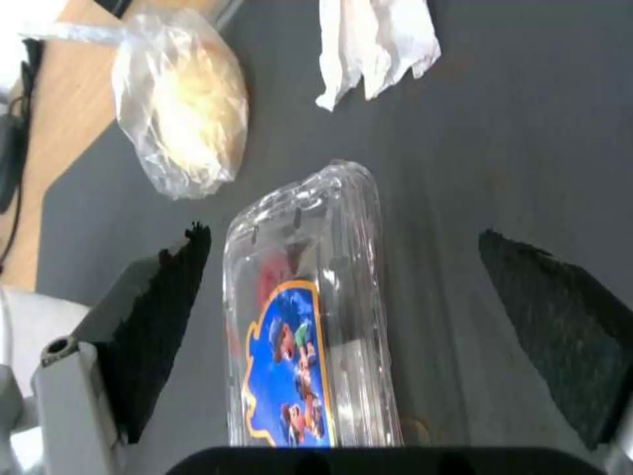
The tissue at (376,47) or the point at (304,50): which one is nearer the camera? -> the tissue at (376,47)
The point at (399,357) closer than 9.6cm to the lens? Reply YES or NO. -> NO
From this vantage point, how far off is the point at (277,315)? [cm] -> ~15.7cm
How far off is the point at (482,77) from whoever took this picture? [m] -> ~0.163m
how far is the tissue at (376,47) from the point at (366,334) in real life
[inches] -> ~4.8in
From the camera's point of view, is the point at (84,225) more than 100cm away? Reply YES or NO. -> NO
